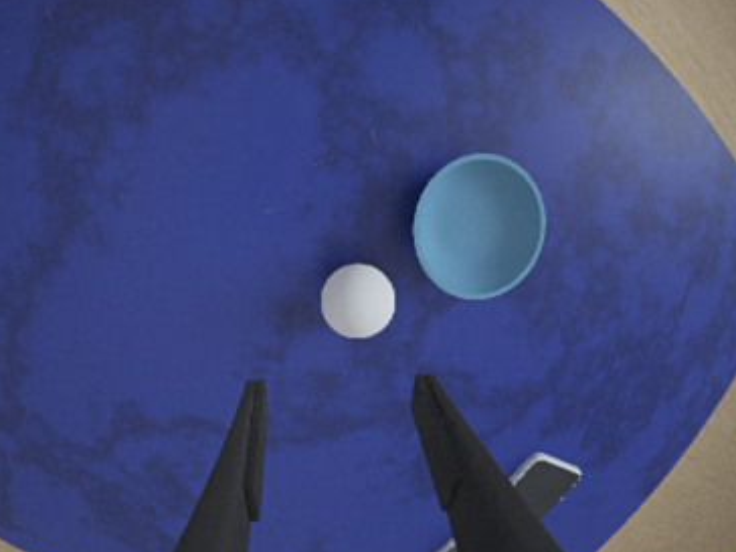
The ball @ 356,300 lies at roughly 212 millimetres from the camera.
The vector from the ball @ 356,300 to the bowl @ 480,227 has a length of 91 millimetres.
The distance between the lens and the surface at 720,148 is 270 millimetres.
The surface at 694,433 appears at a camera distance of 371 millimetres.
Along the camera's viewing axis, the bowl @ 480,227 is 249 millimetres out.
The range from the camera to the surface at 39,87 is 180 millimetres.
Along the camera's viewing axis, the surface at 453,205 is 242 millimetres out.
